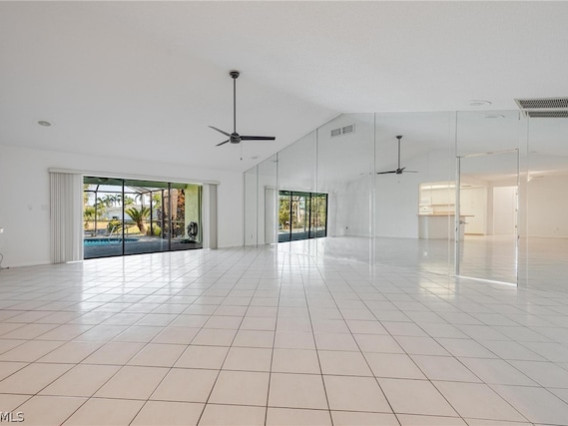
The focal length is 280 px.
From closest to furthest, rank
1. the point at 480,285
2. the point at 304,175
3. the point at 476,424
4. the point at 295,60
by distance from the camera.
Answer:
the point at 476,424 < the point at 295,60 < the point at 480,285 < the point at 304,175

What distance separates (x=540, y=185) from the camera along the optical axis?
239 inches

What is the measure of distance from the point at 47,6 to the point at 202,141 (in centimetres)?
416

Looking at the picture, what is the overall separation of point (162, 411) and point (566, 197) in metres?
8.74

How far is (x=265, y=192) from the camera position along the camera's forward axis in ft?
33.9

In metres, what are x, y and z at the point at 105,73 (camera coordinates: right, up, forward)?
(-2.73, 2.13, 4.16)

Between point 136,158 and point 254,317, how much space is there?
20.4ft

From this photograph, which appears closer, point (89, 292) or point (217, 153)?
point (89, 292)

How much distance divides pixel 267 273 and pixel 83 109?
4654 mm

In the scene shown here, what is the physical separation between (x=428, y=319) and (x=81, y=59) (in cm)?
570

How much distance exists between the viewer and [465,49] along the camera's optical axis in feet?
11.1

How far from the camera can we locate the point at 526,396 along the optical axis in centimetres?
199

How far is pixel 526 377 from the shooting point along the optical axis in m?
2.22

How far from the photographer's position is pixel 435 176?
6.82 meters

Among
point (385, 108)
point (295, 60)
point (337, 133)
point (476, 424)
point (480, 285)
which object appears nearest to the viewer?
point (476, 424)

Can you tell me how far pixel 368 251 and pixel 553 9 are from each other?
581 centimetres

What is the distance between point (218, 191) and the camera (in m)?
9.45

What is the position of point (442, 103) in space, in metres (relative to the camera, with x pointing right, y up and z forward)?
(2.86, 1.99, 5.21)

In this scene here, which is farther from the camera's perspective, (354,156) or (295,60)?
(354,156)

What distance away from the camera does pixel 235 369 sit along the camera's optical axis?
7.20 feet

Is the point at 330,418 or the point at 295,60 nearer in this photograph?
the point at 330,418

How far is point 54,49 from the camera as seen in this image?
3.58 m

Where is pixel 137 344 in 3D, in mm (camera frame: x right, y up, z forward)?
(-1383, -1238, 2573)
